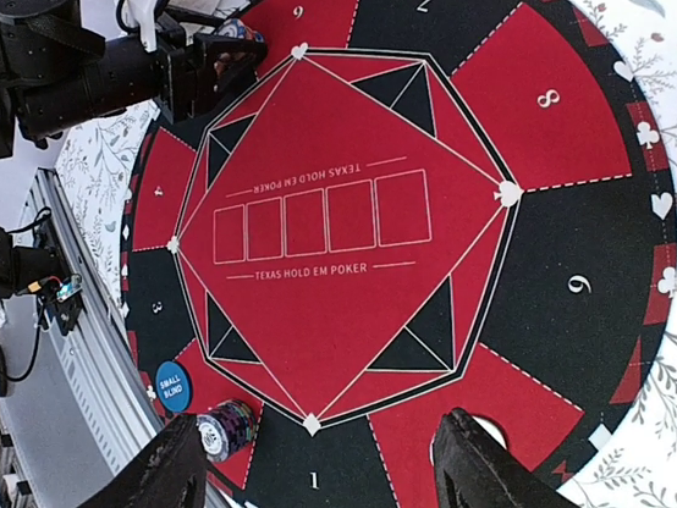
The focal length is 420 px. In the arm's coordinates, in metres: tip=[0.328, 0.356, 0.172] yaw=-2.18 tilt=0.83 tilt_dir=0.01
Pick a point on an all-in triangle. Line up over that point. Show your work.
All-in triangle: pixel (431, 322)
Going straight down, the gripper lands at: (463, 353)
Error right in the picture ≈ -0.020 m
Error up in the picture ≈ 0.019 m
Picture right, in the arm's axes = (cos(yaw), sin(yaw)) = (cos(-2.18), sin(-2.18)) = (-0.572, -0.820)
Picture up, in the arm's axes = (-sin(yaw), cos(yaw)) = (0.820, -0.572)
Move = error right × picture right + error up × picture up = -0.020 × (-0.572, -0.820) + 0.019 × (0.820, -0.572) = (0.027, 0.006) m
Target = tip + move = (0.328, 0.356) + (0.027, 0.006) = (0.355, 0.362) m
Length of the move = √(0.027² + 0.006²) = 0.028 m
Lined up already (within 0.02 m)? 0.028 ≥ 0.02, so no
